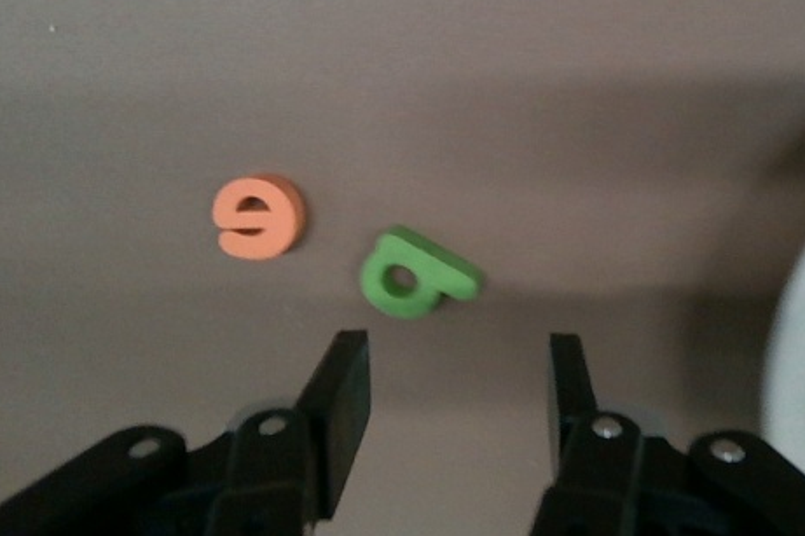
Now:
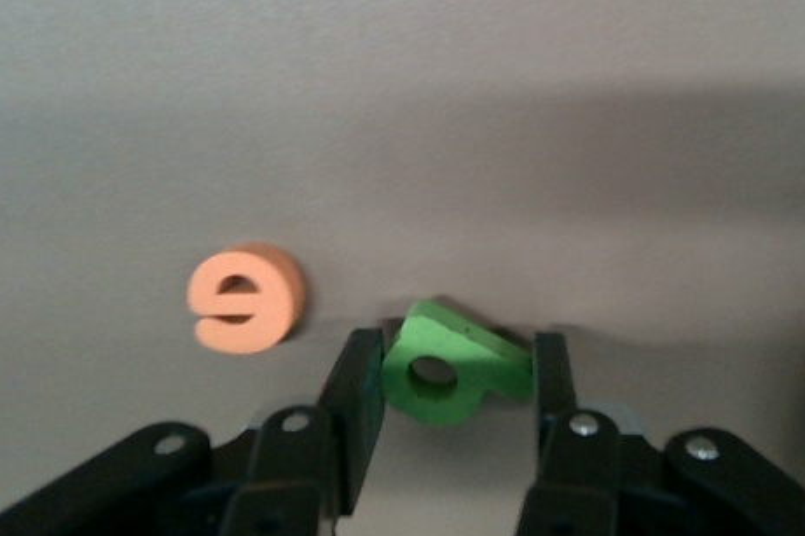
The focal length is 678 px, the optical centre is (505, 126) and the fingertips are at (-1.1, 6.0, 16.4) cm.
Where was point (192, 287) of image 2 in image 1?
[216, 205]
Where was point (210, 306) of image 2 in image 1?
[230, 221]
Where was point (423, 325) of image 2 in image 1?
[395, 242]
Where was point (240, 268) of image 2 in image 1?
[254, 191]
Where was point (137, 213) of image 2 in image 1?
[170, 148]
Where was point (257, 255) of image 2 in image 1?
[268, 182]
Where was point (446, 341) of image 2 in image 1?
[412, 255]
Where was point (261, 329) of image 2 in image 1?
[270, 241]
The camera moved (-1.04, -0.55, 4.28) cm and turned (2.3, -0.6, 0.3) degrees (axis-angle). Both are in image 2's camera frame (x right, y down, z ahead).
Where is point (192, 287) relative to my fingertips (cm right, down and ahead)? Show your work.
Match in image 1: (216, 205)
Lens distortion: small
With the camera's turn undone = (216, 205) rotated by (-2.3, 0.6, -0.3) degrees = (223, 234)
Shift in y = 234 − 287 = -53 px
Pixels from centre = 234 − 126 = 108 px
Depth = (focal length × move down − pixels from centre × move ahead) ÷ shift = (678 × (-0.55) − 108 × 4.28) ÷ (-53) = (-372.9 − 462.24) ÷ (-53) = -835.14 ÷ (-53) = 15.8 cm
Right of the camera = (x − centre x) × depth ÷ focal length = (192 − 505) × 15.8 ÷ 678 = -7.3 cm
Down from the camera = (y − centre y) × depth ÷ focal length = (287 − 126) × 15.8 ÷ 678 = 3.8 cm
Offset = (right, down, depth) − fingertips = (-7.3, 3.8, 15.8) − (-1.1, 6.0, 16.4) = (-6.2, -2.2, -0.6) cm
Would closing now pinch that exact spot? no
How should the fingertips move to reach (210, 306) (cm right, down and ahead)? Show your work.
Match in image 1: (230, 221)
Lens distortion: small
With the camera's turn undone = (230, 221) rotated by (-2.3, 0.6, -0.3) degrees = (237, 250)
Shift in y = 250 − 306 = -56 px
Pixels from centre = 250 − 126 = 124 px
Depth = (focal length × move down − pixels from centre × move ahead) ÷ shift = (678 × (-0.55) − 124 × 4.28) ÷ (-56) = (-372.9 − 530.72) ÷ (-56) = -903.62 ÷ (-56) = 16.1 cm
Right of the camera = (x − centre x) × depth ÷ focal length = (210 − 505) × 16.1 ÷ 678 = -7.0 cm
Down from the camera = (y − centre y) × depth ÷ focal length = (306 − 126) × 16.1 ÷ 678 = 4.3 cm
Offset = (right, down, depth) − fingertips = (-7.0, 4.3, 16.1) − (-1.1, 6.0, 16.4) = (-5.9, -1.7, -0.3) cm
Would closing now pinch that exact spot? no
